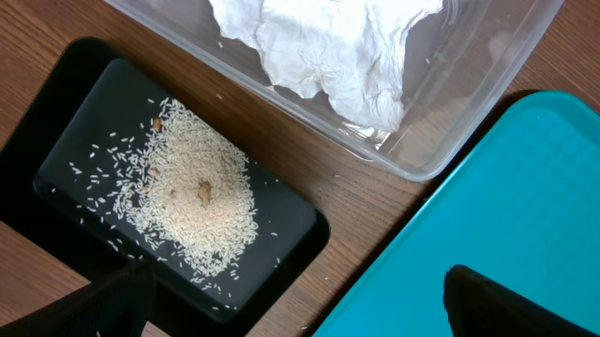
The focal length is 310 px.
Horizontally, the black tray near (38, 211) is offset from the gripper to the left.
Looking through the camera, the black tray near (38, 211) is about 31 cm away.
Along the gripper's pointing direction, the teal tray near (507, 220) lies ahead of the fingertips by 18 cm.
I need to move sideways to line up with the teal tray near (507, 220), and the move is 21 cm right.
